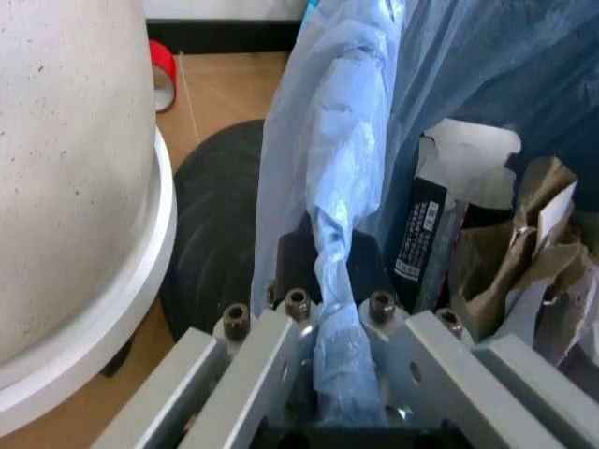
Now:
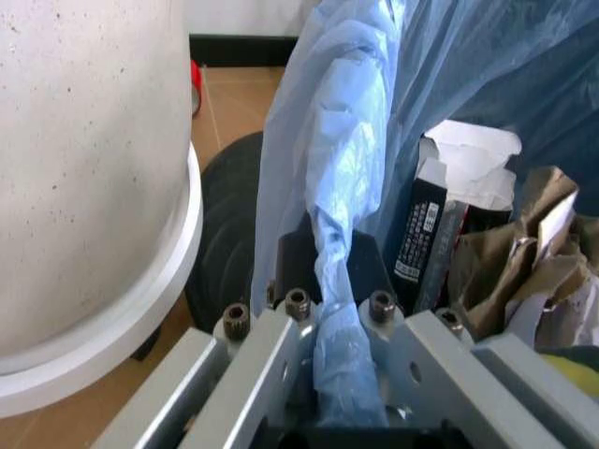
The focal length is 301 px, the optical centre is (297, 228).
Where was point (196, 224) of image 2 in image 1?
[166, 228]
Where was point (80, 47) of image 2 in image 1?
out of view
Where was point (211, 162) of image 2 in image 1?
[188, 157]
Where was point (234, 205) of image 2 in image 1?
[211, 203]
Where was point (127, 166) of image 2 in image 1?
[67, 176]
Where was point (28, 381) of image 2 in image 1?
out of view
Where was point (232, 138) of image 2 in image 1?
[211, 131]
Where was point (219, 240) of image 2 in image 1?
[195, 242]
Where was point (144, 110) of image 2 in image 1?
[84, 111]
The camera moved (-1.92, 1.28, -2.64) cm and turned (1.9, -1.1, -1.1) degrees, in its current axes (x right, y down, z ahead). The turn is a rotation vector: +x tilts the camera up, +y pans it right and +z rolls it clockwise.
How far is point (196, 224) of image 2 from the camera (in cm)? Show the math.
In image 1: (166, 228)
Lens distortion: small
With the camera's turn undone = (166, 228) rotated by (-1.9, 1.1, 1.1) degrees = (173, 236)
Shift in x = 173 - 196 = -23 px
Pixels from centre = 173 - 297 = -124 px
Depth = (focal length * move right - pixels from centre * move ahead) / shift = (301 * (-1.92) - (-124) * (-2.64)) / (-23) = (-577.92 - 327.36) / (-23) = -905.28 / (-23) = 39.4 cm
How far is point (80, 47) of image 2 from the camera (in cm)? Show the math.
In image 1: out of view, so can't triangulate
Depth by eye ~ 16.0 cm
